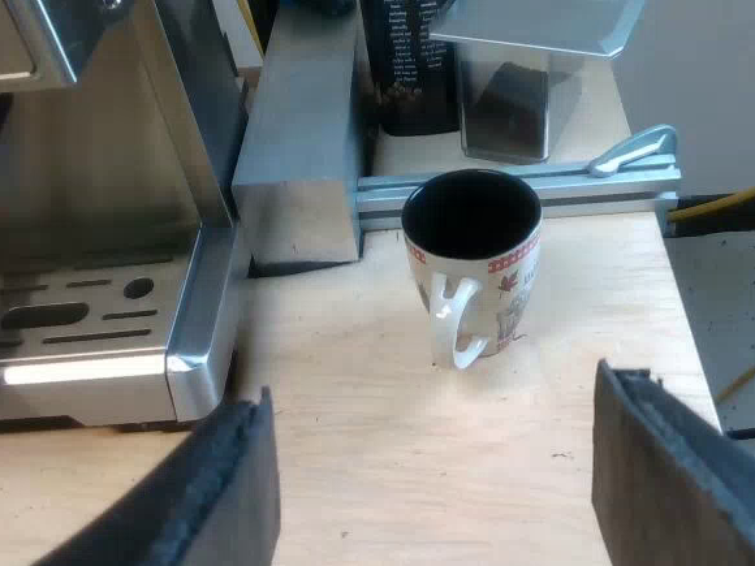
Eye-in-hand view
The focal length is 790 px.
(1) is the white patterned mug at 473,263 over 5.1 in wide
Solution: no
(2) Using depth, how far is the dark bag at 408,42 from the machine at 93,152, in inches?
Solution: 10.1 in
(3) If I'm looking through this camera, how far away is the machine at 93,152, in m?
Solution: 0.518 m
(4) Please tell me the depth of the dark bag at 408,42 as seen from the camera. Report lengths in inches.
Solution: 25.0 in
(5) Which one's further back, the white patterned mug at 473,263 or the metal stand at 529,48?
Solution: the metal stand
